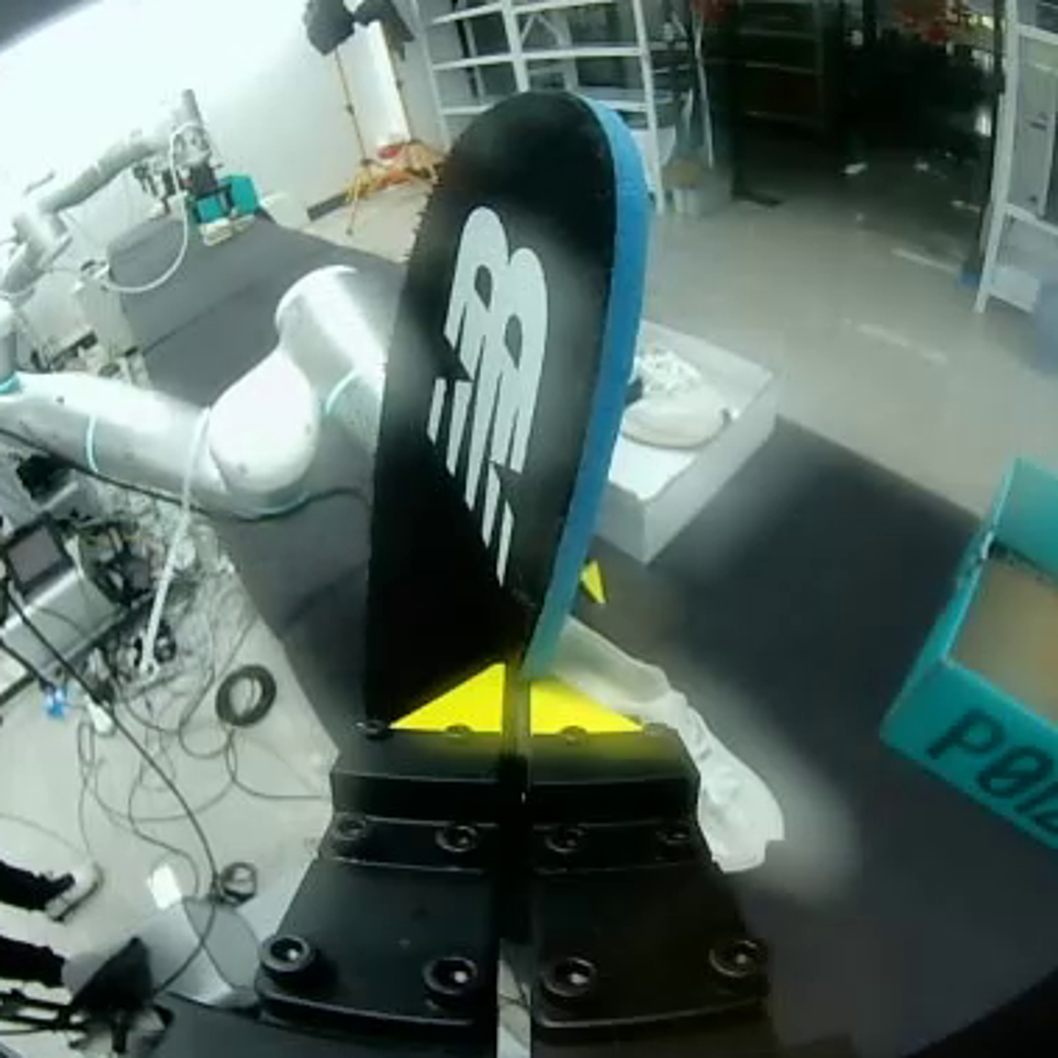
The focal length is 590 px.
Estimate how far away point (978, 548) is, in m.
0.425
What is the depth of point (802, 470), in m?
0.704
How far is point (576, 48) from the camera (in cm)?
315.9
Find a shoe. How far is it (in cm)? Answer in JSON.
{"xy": [676, 417], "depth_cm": 75.5}
